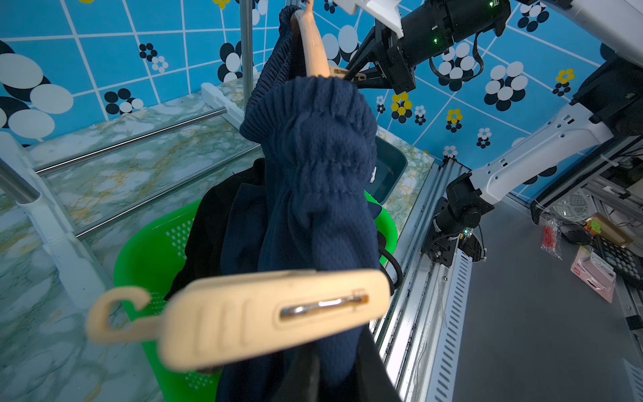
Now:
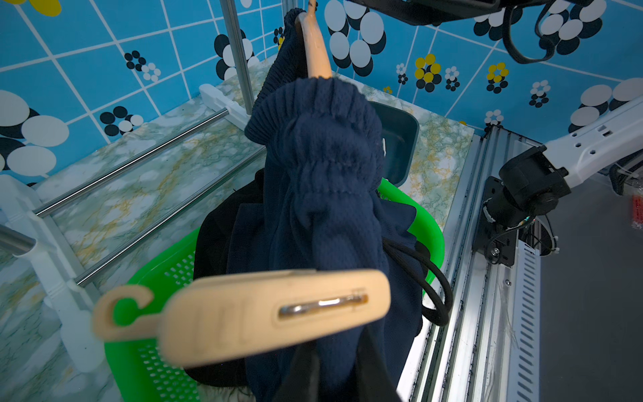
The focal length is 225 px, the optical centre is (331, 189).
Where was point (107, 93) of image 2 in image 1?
[116, 75]
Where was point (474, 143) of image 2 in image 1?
[433, 169]
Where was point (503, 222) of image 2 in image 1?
[446, 232]
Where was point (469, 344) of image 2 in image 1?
[410, 323]
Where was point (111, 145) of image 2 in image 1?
[109, 122]
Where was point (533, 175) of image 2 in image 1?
[462, 193]
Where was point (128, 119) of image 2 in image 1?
[129, 101]
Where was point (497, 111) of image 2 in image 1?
[452, 147]
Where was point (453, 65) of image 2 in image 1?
[422, 105]
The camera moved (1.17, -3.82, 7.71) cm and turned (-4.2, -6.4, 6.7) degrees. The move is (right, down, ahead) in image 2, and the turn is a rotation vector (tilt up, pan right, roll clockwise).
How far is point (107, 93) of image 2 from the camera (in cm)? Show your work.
Same point in image 1: (116, 75)
Lens distortion: small, but non-square pixels can throw off triangulation
Depth by eye ≈ 46.7 cm
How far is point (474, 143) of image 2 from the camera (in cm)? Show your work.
Same point in image 1: (433, 169)
Lens distortion: small
With the camera's turn undone = (433, 169) rotated by (4.2, 6.4, -6.7) degrees = (462, 136)
Shift in x = 462 - 474 = -12 px
Pixels from centre = 462 - 331 = 131 px
Depth = (focal length · move right - pixels from centre · move ahead) / shift = (225 · 1.17 - 131 · 7.71) / (-12) = (263.25 - 1010.01) / (-12) = -746.76 / (-12) = 62.2 cm
